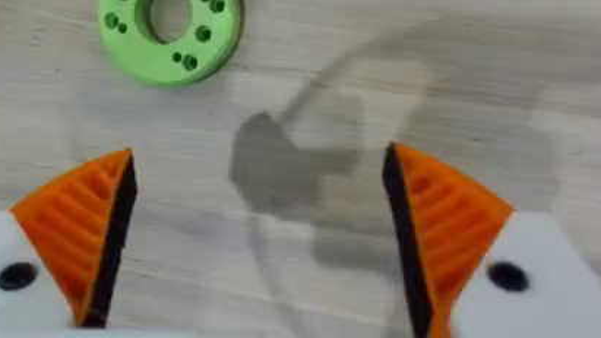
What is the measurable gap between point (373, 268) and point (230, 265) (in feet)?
0.303

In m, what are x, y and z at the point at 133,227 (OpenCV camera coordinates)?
(-0.114, 0.040, 0.359)

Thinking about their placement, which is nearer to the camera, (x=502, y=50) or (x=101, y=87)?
(x=502, y=50)

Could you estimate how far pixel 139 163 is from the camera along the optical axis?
0.350 metres

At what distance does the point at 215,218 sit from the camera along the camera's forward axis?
352 millimetres

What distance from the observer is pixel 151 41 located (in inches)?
12.57

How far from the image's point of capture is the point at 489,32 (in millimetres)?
312

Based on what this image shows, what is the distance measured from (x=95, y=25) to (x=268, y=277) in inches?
7.96

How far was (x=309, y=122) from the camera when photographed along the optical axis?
33.3cm

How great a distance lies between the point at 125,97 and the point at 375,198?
6.89 inches

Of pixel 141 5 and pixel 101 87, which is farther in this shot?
pixel 101 87

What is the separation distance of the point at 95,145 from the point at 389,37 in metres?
0.205

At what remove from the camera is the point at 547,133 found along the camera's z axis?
1.042 ft

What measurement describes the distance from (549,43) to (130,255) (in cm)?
29.1

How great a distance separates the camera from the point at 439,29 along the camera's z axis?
31.5cm

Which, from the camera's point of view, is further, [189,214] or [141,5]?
[189,214]

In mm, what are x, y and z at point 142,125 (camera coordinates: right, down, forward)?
(-106, -29, 348)

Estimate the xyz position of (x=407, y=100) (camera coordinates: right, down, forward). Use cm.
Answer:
(6.3, -4.1, 32.4)

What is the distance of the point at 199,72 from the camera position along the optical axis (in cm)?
31.7

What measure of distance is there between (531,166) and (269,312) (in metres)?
0.184

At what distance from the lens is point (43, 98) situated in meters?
0.354
